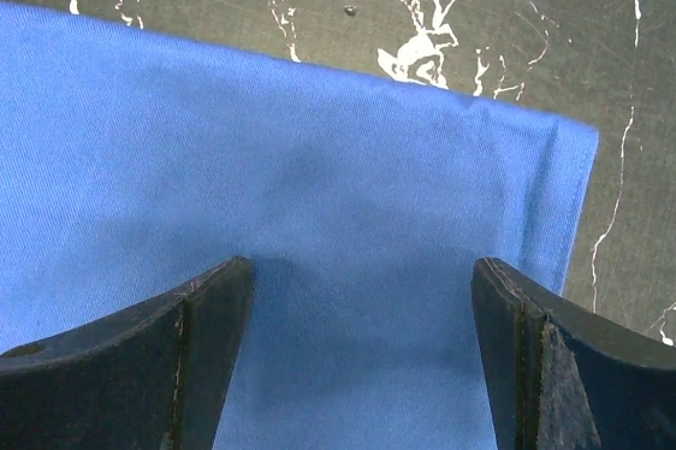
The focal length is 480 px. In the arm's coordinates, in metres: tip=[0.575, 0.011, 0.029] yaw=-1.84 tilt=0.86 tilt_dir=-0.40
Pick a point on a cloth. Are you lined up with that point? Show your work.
Cloth: at (161, 157)
Where the gripper would land, going straight down: (356, 261)
Gap right in the image ≈ -0.061 m
Gap up in the image ≈ 0.034 m
Image right, in the arm's axes = (cos(yaw), sin(yaw)) = (cos(-1.84), sin(-1.84)) = (-0.266, -0.964)
Image up, in the arm's axes = (-sin(yaw), cos(yaw)) = (0.964, -0.266)
Move = gap right × image right + gap up × image up = -0.061 × (-0.266, -0.964) + 0.034 × (0.964, -0.266) = (0.049, 0.050) m
Target = tip + move = (0.575, 0.011) + (0.049, 0.050) = (0.624, 0.061) m
Distance to move = √(0.049² + 0.050²) = 0.070 m
Lined up (within 0.02 m)? 0.070 ≥ 0.02, so no
